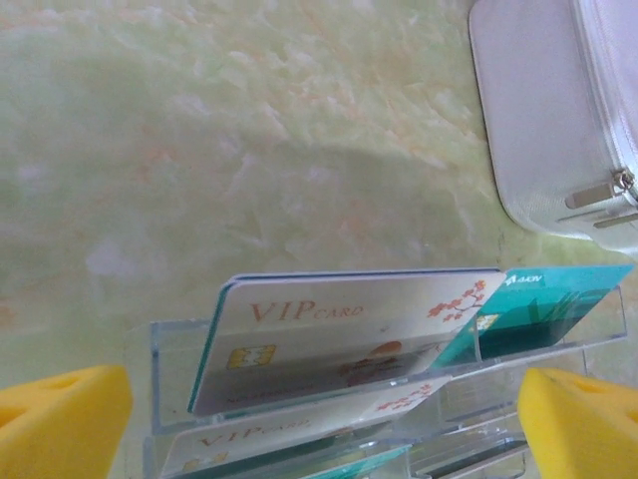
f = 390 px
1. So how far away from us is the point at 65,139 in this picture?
Estimated at 17.2 centimetres.
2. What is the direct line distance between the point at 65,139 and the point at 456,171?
~24.8 centimetres
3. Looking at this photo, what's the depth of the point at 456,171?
The camera is 29.5 centimetres from the point at 456,171.
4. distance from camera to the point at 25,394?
That's 7.4 centimetres.
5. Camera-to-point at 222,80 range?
21.6 centimetres.
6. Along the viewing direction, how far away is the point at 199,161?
Roughly 20.0 centimetres.
